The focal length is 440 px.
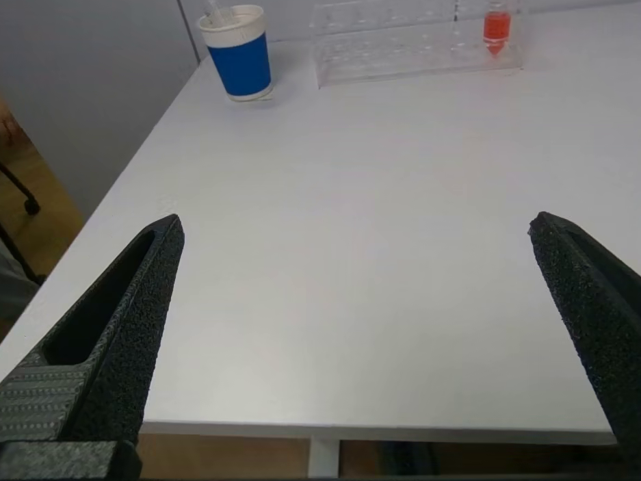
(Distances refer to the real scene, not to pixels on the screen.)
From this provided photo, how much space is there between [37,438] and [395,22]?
0.587 meters

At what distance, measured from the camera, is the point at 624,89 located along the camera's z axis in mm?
419

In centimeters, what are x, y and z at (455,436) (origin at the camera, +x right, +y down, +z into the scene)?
(7.0, 10.1, 22.5)

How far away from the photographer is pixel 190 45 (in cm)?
74.0

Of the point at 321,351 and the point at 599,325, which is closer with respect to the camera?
the point at 599,325

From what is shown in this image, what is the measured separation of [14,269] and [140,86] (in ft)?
2.168

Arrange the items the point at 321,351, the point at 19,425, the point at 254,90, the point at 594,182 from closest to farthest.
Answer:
the point at 19,425
the point at 321,351
the point at 594,182
the point at 254,90

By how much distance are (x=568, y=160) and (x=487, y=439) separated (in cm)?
24.7

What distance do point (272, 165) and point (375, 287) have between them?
0.602 ft

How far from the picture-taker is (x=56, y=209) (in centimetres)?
190.7

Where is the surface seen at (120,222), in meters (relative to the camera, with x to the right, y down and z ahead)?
(-0.182, -0.017, 0.403)

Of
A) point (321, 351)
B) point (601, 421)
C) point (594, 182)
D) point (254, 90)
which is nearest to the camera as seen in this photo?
point (601, 421)

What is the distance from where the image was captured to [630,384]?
0.080 m

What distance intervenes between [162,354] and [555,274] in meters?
0.252

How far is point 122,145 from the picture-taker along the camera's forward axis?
0.915 meters

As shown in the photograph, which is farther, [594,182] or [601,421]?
[594,182]

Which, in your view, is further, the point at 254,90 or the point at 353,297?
the point at 254,90

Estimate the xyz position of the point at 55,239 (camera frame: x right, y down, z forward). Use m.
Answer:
(-1.066, -0.005, 1.775)

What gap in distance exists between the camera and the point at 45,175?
211.2 centimetres

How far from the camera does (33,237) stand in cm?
180.8

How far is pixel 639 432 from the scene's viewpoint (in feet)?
0.253

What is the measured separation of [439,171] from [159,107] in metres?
0.643

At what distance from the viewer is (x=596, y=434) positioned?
0.211 metres
